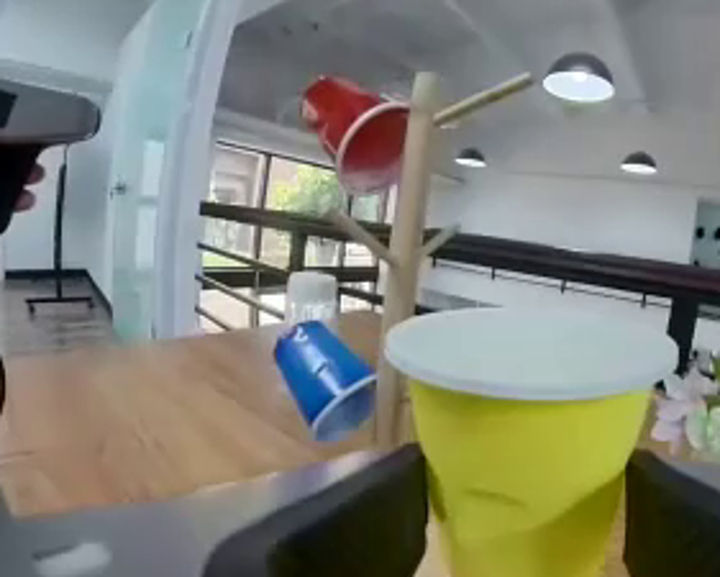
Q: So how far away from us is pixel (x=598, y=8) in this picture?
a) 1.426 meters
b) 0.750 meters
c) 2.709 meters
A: c
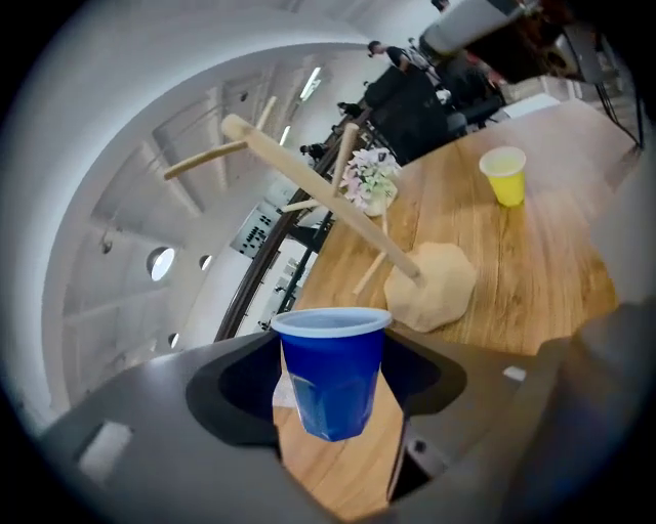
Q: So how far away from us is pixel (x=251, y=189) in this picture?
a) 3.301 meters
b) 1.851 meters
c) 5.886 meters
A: c
